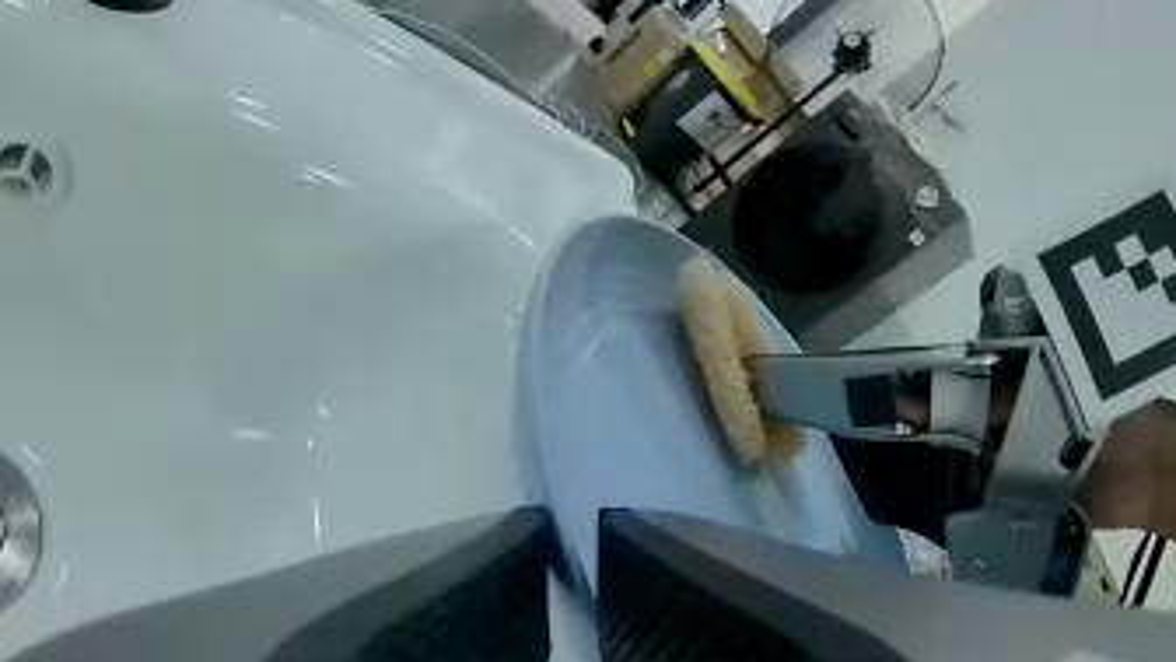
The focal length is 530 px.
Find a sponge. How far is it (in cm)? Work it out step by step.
Location: (719, 313)
Edges: (695, 262), (774, 464)
Span in the image = √((774 - 695)² + (464 - 262)²) = 217 px
Real span ≈ 9.8 cm
Depth = focal length × real span / span in the image = 530 × 9.8 / 217 = 23.9 cm
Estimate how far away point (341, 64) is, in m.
0.201
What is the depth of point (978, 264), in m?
1.769
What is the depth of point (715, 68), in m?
2.087
